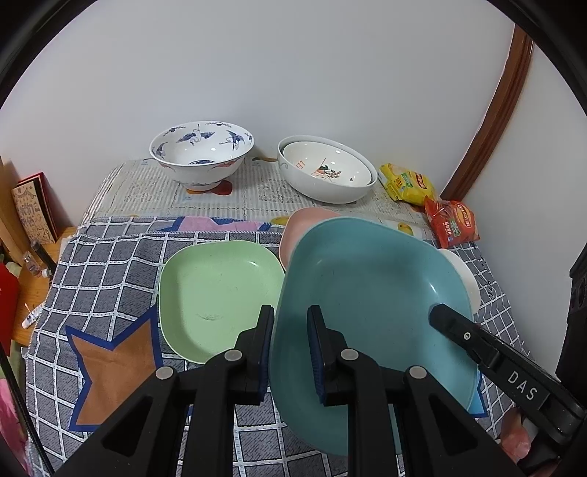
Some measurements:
Q1. What depth would a depth sensor at the camera report for the teal square plate near (x=371, y=286) in centimeters? Just the number.
A1. 15.3

Q2. In the actual world, the teal square plate near (x=371, y=286) is how far from the blue-crane bowl near (x=201, y=154) in centimeters? Just the number.
A2. 40.0

Q3. If you measured from the camera, would the blue-crane bowl near (x=201, y=154) or the green plate near (x=217, y=297) be closer?
A3. green plate

